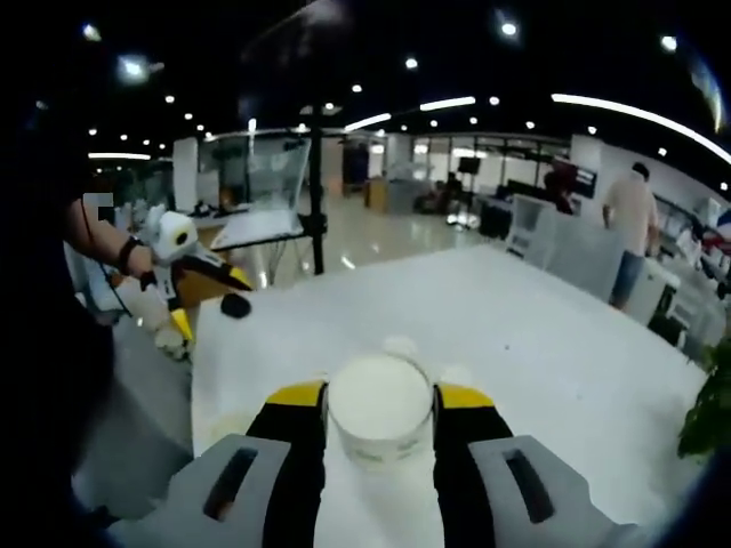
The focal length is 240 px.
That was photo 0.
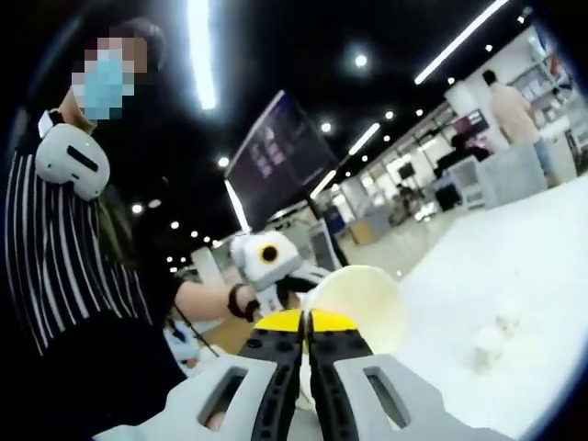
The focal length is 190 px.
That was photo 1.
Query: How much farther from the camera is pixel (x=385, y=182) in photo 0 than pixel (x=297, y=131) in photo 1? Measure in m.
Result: 4.50
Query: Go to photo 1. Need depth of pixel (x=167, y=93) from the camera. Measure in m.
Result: 1.30
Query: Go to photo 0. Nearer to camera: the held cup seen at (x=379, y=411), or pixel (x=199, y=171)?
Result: held cup seen at (x=379, y=411)
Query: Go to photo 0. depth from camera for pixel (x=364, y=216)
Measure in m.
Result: 5.14
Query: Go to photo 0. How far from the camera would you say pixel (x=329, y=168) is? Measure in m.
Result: 5.61
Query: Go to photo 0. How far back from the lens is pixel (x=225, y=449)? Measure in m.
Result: 0.05
